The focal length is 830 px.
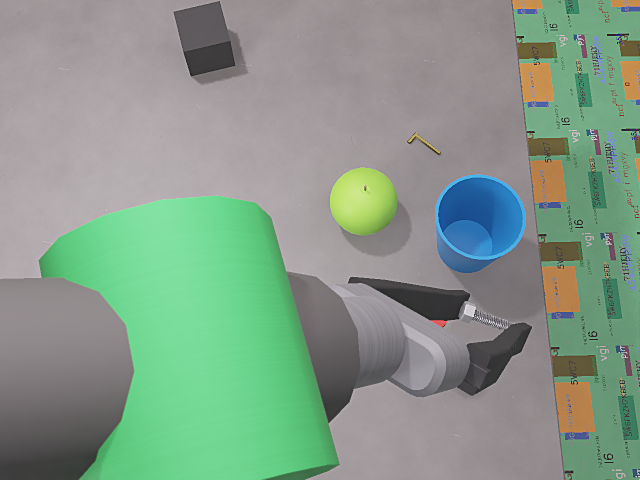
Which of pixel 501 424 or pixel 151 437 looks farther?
pixel 501 424

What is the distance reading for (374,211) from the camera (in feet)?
2.713

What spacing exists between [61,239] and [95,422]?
0.071 m

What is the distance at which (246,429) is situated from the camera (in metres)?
0.279

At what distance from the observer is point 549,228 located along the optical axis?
1626 mm

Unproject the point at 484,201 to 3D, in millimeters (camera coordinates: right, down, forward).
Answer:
(166, -39, 841)

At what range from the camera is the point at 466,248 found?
0.870 metres

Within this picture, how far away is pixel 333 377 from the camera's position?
348mm

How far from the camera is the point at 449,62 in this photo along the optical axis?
94.6 centimetres

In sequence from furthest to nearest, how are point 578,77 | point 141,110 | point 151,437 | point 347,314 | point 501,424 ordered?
point 578,77
point 141,110
point 501,424
point 347,314
point 151,437

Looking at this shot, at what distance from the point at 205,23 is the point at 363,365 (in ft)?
1.993

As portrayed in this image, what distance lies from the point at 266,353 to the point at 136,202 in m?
0.630

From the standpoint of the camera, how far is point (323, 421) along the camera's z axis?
31.3cm

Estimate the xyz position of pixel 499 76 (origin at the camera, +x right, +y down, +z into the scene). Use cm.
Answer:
(20.3, -18.5, 94.0)

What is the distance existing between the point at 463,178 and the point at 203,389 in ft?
1.856

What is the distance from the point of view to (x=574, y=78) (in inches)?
68.18

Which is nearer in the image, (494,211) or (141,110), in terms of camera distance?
(494,211)

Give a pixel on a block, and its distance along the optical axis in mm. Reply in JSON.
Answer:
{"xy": [204, 38], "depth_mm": 899}
